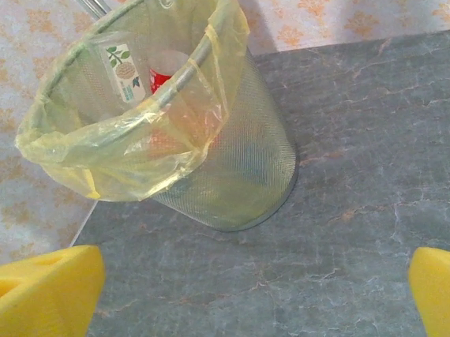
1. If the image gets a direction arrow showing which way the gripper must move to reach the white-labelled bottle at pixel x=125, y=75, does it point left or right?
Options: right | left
left
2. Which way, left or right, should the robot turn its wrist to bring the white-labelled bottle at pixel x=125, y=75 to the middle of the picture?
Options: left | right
left
